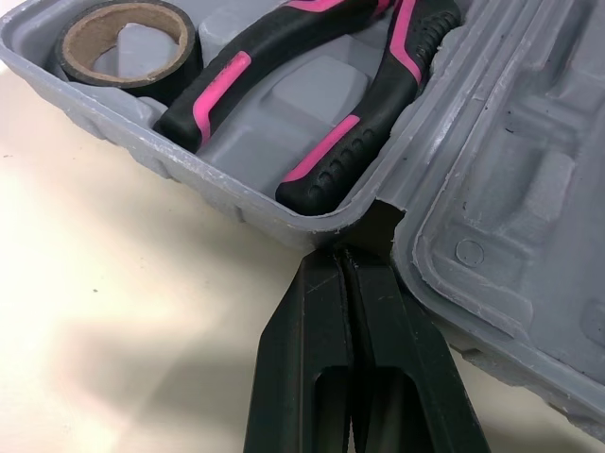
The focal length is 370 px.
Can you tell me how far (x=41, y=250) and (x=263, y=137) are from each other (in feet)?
0.224

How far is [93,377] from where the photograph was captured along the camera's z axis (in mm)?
86

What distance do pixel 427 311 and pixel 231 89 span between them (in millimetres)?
79

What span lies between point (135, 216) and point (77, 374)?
0.137 feet

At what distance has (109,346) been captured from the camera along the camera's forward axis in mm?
89

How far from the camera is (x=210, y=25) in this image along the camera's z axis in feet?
0.400

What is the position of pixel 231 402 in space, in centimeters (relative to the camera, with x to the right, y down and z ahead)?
(-1.7, 4.1, 8.5)

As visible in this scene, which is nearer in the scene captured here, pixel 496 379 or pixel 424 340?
pixel 424 340

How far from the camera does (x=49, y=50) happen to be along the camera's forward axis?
4.49 inches

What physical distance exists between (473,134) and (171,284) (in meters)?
0.089

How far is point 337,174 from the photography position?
9.3 cm

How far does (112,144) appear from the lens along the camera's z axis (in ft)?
0.367

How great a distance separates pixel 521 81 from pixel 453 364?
98mm

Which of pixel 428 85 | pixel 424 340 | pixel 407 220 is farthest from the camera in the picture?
pixel 428 85

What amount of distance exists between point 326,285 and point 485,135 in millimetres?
65

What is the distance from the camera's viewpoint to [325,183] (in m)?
0.092

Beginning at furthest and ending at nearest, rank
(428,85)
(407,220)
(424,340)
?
(428,85), (407,220), (424,340)

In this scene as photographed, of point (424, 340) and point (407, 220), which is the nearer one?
point (424, 340)

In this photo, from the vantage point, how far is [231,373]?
8.7 centimetres

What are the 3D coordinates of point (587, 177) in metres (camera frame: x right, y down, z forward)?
(0.082, -0.014, 0.106)

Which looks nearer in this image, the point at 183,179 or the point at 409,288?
the point at 409,288

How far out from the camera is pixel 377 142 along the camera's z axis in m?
0.100

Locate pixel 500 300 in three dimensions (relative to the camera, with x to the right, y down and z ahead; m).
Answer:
(0.042, 0.016, 0.078)
